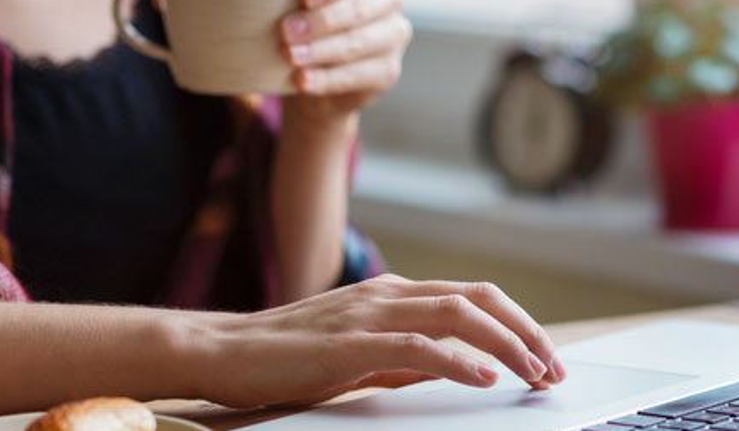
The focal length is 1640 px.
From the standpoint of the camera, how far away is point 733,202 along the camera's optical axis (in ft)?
6.30

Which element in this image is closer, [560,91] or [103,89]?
[103,89]

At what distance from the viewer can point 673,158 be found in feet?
6.29

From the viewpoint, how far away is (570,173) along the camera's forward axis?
2.14 m

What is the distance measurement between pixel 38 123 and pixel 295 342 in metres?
0.62

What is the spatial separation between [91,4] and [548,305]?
912 millimetres

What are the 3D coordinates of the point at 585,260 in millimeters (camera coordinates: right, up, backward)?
(267, -56, -2032)

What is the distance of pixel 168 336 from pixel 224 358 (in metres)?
0.03

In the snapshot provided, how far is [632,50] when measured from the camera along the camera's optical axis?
192 cm

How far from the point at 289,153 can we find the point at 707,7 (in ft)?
2.29

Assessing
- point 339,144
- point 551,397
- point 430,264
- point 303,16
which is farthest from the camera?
point 430,264

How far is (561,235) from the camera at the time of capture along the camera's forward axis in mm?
2053

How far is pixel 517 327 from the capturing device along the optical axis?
83 cm

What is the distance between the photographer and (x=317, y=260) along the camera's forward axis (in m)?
1.43

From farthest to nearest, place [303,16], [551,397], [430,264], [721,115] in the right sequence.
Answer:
1. [430,264]
2. [721,115]
3. [303,16]
4. [551,397]

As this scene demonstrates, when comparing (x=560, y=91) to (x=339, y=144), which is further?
(x=560, y=91)

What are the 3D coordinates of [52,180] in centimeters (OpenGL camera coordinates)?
(-27, 3, -138)

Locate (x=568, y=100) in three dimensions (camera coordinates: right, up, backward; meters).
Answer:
(0.25, 0.15, -2.08)

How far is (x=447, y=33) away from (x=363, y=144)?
308 millimetres

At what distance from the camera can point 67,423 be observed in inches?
26.2

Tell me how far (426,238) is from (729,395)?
144 centimetres

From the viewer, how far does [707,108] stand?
1852mm

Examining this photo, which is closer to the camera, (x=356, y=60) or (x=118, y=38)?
(x=356, y=60)
